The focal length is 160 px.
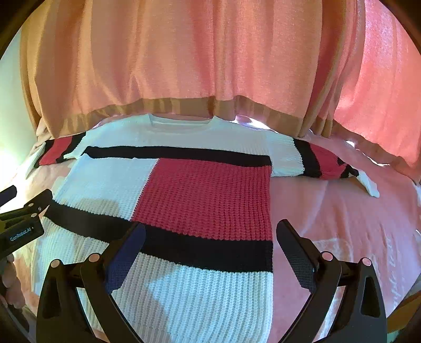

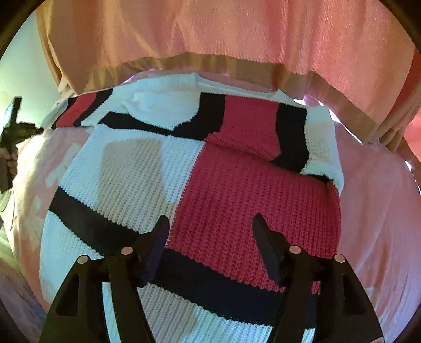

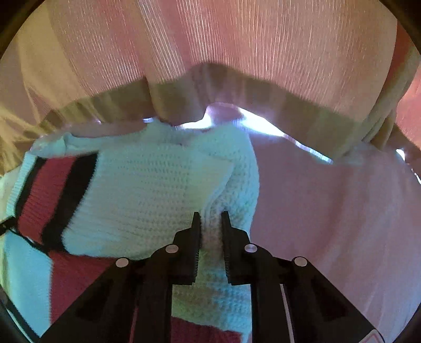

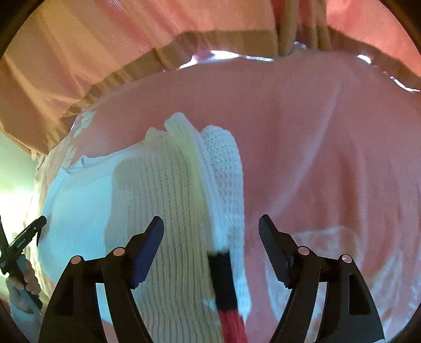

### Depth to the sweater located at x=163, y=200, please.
0.146 m

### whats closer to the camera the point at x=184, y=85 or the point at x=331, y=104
The point at x=331, y=104

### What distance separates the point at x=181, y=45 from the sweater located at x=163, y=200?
0.315 m

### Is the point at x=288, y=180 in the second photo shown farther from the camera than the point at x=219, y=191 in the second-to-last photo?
Yep

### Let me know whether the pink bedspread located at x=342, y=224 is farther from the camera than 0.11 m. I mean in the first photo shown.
Yep

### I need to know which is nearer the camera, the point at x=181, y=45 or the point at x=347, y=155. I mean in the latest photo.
The point at x=347, y=155

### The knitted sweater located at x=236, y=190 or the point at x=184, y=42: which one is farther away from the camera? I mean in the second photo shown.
The point at x=184, y=42

